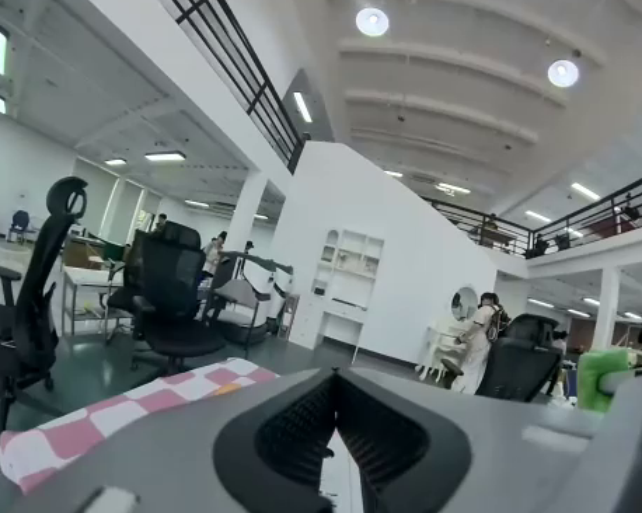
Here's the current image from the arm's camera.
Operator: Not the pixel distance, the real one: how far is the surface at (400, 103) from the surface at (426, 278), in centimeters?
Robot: 479.8 centimeters
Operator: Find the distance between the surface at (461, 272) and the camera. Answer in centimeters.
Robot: 298.8 centimeters
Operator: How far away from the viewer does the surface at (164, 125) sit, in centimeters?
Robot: 254.7 centimeters
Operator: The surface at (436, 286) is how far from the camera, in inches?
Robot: 119.5 inches
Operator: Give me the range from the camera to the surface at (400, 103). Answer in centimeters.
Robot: 473.3 centimeters
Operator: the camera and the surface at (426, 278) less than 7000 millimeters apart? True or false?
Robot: true
